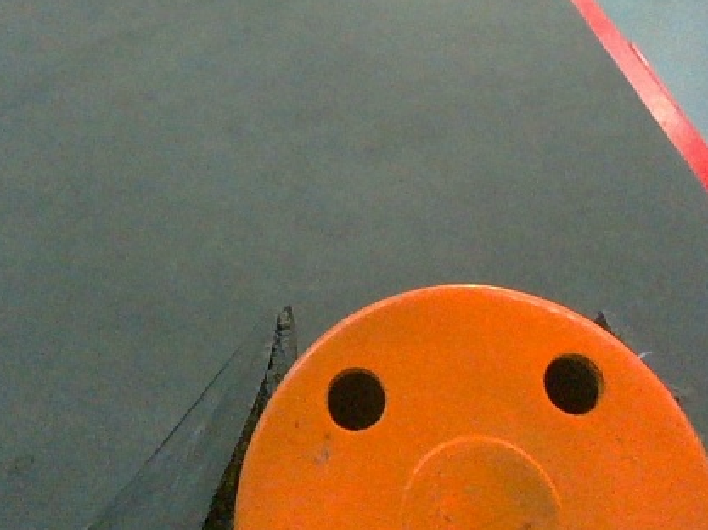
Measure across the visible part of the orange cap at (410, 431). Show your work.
Actual size ≈ 4.3 cm
Opposite edges: (253, 431), (695, 431)
Apparent size = 695 - 253 = 442 px
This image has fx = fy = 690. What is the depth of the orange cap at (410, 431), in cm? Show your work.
Depth = focal length · actual size / apparent size = 690 · 4.3 / 442 = 6.7 cm
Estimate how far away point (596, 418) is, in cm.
6.6
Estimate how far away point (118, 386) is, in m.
0.336
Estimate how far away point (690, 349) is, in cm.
36.7
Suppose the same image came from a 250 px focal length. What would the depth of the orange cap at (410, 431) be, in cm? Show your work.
Depth = focal length · actual size / apparent size = 250 · 4.3 / 442 = 2.4 cm
